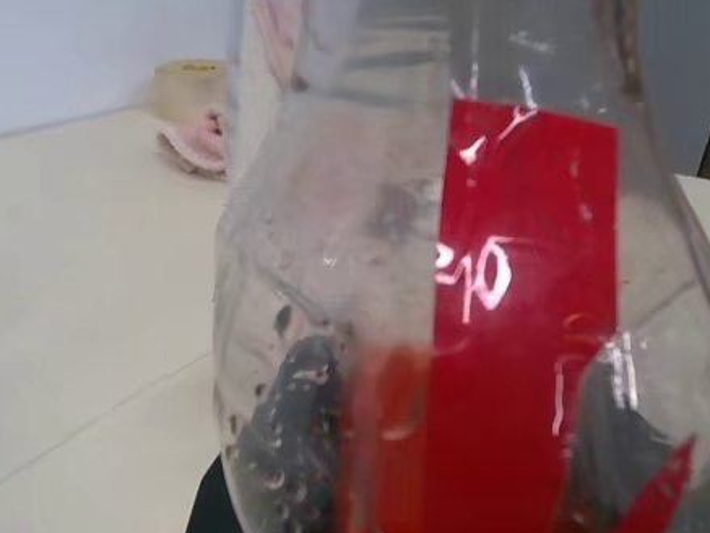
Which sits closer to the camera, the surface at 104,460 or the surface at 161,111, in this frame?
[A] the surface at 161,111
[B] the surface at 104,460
[B] the surface at 104,460
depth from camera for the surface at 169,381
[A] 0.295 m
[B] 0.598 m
[A] 0.295 m
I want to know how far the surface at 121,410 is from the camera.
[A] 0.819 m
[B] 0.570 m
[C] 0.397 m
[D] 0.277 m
[D] 0.277 m
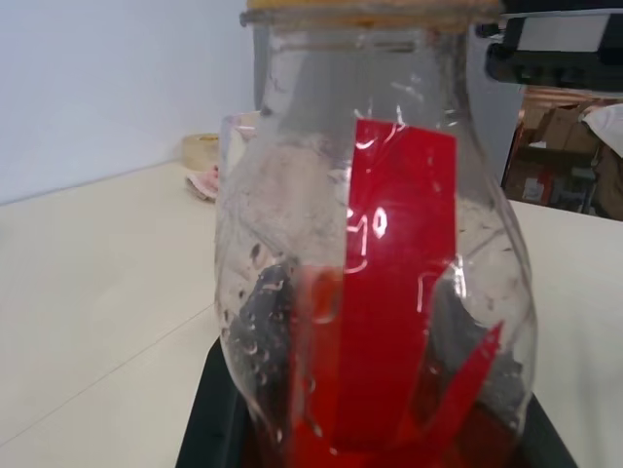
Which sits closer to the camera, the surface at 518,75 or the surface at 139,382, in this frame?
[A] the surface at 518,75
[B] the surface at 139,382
[A] the surface at 518,75
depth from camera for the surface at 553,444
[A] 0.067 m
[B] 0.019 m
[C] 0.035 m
[A] 0.067 m
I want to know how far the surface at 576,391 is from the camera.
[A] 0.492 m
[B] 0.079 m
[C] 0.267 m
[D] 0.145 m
[C] 0.267 m
